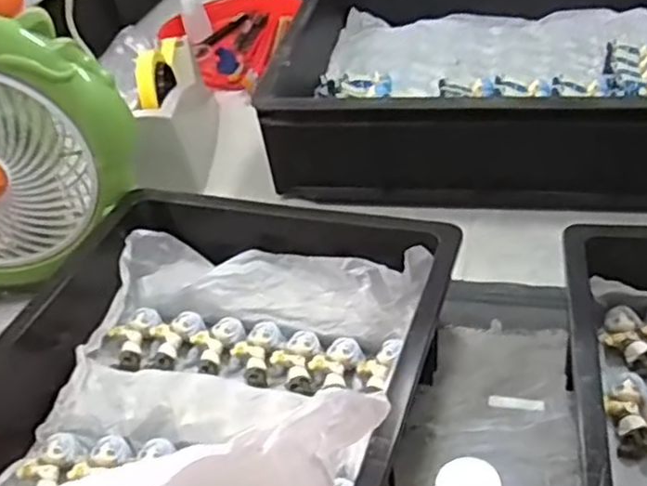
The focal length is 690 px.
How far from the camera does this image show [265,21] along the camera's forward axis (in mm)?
1084

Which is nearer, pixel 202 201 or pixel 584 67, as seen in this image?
pixel 202 201

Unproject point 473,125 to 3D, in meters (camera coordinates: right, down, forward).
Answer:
(0.156, -0.119, 0.713)

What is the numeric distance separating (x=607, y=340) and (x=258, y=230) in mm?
318

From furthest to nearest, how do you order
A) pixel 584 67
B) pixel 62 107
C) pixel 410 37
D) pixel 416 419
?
pixel 410 37 > pixel 584 67 > pixel 62 107 > pixel 416 419

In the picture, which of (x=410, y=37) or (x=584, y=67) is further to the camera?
(x=410, y=37)

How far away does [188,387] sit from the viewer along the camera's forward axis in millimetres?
531

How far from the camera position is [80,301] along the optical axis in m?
0.630

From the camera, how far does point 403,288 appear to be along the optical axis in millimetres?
575

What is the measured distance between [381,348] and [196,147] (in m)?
0.377

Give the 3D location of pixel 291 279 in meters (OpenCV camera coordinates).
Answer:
(-0.027, 0.033, 0.606)

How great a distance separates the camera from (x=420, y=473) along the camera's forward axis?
19.44 inches

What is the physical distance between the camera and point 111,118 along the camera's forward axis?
2.048ft

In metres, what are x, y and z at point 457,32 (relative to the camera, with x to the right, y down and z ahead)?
(0.177, -0.271, 0.917)

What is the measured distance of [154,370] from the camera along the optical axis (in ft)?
1.832

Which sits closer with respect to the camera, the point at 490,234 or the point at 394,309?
the point at 394,309

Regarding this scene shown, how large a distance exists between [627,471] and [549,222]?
0.274 meters

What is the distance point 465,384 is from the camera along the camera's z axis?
544 millimetres

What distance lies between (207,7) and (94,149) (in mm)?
516

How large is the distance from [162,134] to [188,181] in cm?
5.9

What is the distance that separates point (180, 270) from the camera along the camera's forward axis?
63.7 centimetres

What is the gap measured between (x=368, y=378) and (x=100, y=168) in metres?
0.304

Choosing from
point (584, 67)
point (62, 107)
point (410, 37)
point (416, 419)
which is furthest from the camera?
point (410, 37)
